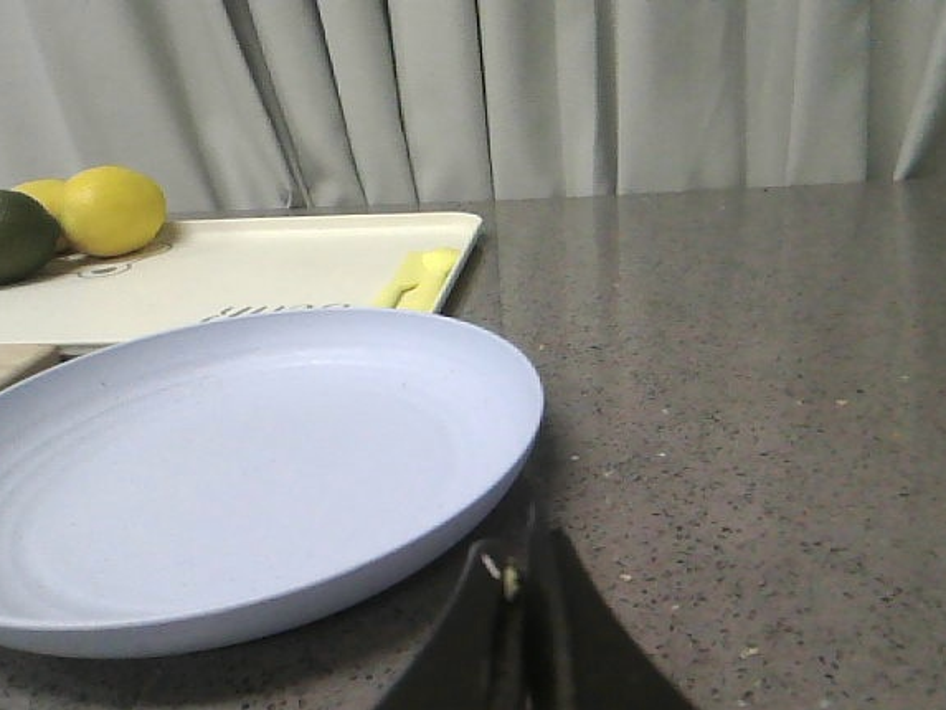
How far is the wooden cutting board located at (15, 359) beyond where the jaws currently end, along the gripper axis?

29.7 centimeters

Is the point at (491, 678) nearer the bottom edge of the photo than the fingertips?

Yes

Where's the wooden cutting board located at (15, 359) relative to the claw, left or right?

Left

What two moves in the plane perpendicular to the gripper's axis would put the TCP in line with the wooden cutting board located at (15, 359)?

25.7 centimeters to the left / 6.8 centimeters down

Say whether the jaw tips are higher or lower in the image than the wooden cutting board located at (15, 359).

Lower

